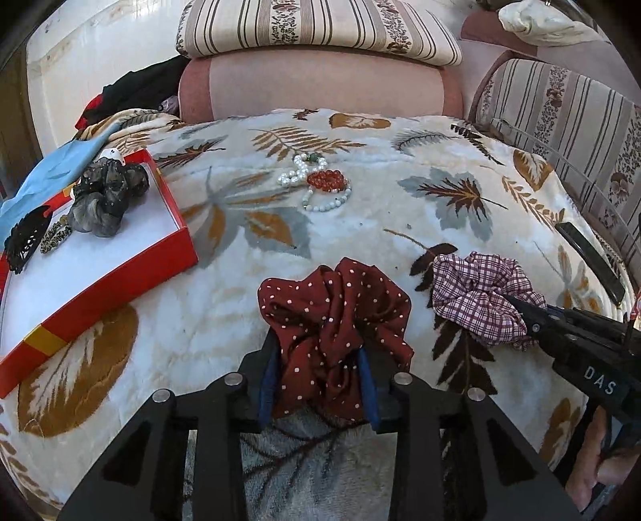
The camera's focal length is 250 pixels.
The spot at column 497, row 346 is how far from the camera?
4.8 inches

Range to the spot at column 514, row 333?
4.1 inches

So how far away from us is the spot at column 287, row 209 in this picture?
8.2 inches

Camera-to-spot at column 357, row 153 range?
11.6 inches

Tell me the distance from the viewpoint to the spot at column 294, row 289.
4.3 inches

